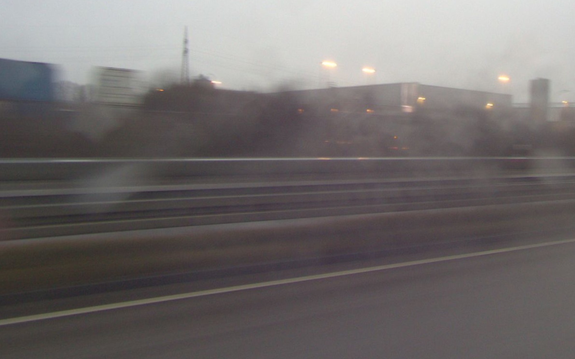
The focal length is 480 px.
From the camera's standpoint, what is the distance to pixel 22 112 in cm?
1806

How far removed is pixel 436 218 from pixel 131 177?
462cm

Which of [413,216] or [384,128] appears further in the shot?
[384,128]

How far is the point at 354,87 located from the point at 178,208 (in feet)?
77.5

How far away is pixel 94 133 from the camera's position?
19.4m

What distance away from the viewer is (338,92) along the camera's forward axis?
2323 cm

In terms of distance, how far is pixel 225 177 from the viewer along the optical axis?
6.34 meters

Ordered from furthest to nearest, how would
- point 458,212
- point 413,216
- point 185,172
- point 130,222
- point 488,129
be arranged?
1. point 488,129
2. point 458,212
3. point 413,216
4. point 185,172
5. point 130,222

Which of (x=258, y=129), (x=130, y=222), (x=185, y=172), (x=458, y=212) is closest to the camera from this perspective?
(x=130, y=222)

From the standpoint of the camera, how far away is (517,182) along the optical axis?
7613 millimetres

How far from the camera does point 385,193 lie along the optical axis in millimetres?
6675

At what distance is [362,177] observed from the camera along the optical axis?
7.19m

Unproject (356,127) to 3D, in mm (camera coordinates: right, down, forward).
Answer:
(3416, -2488, 23386)

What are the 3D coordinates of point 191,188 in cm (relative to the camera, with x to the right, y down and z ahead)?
(-120, 11, 637)

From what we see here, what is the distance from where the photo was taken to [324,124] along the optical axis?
23.0m

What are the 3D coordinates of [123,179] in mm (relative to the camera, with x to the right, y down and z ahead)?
(-1806, -11, 5679)

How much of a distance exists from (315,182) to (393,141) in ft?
57.3

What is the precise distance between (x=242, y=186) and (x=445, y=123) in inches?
858

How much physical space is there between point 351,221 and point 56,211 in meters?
3.92

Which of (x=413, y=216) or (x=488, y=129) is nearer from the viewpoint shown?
(x=413, y=216)

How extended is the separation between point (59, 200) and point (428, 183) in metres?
4.99

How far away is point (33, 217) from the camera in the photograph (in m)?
5.12

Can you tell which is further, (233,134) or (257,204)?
(233,134)
